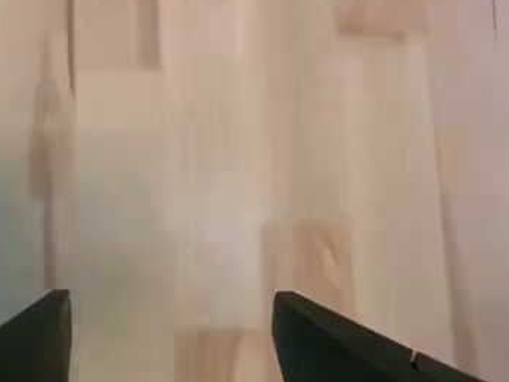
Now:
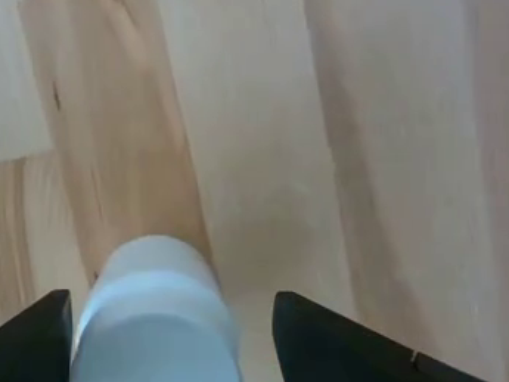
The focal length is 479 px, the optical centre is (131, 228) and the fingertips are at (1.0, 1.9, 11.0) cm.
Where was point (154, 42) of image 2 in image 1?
[346, 273]
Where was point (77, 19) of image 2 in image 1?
[297, 246]
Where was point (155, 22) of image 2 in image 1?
[349, 261]
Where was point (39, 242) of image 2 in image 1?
out of view
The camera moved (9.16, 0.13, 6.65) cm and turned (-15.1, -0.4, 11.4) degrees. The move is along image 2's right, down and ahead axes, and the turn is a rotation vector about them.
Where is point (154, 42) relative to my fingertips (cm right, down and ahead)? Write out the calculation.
Match in image 1: (346, 273)
Lens distortion: small
With the camera's turn undone = (346, 273) rotated by (15.1, 0.4, -11.4) degrees = (347, 101)
Disparity in x = 347 − 154 = 193 px
Pixels from centre = 347 − 131 = 216 px
Depth = (focal length × move right − pixels from centre × move ahead) ÷ disparity = (479 × 9.16 − 216 × 6.65) ÷ 193 = (4387.64 − 1436.4) ÷ 193 = 2951.24 ÷ 193 = 15.3 cm
Right of the camera = (x − centre x) × depth ÷ focal length = (154 − 131) × 15.3 ÷ 479 = 0.7 cm
Down from the camera = (y − centre y) × depth ÷ focal length = (42 − 228) × 15.3 ÷ 479 = -5.9 cm
From the fingertips = (right, down, depth) − fingertips = (0.7, -5.9, 15.3) − (1.0, 1.9, 11.0) = (-0.3, -7.8, 4.3) cm
Between the fingers? no
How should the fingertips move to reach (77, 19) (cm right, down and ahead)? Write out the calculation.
Match in image 1: (297, 246)
Lens distortion: small
With the camera's turn undone = (297, 246) rotated by (15.1, 0.4, -11.4) degrees = (294, 83)
Disparity in x = 294 − 77 = 217 px
Pixels from centre = 294 − 131 = 163 px
Depth = (focal length × move right − pixels from centre × move ahead) ÷ disparity = (479 × 9.16 − 163 × 6.65) ÷ 217 = (4387.64 − 1083.95) ÷ 217 = 3303.69 ÷ 217 = 15.2 cm
Right of the camera = (x − centre x) × depth ÷ focal length = (77 − 131) × 15.2 ÷ 479 = -1.7 cm
Down from the camera = (y − centre y) × depth ÷ focal length = (19 − 228) × 15.2 ÷ 479 = -6.6 cm
From the fingertips = (right, down, depth) − fingertips = (-1.7, -6.6, 15.2) − (1.0, 1.9, 11.0) = (-2.7, -8.5, 4.2) cm
Between the fingers? no
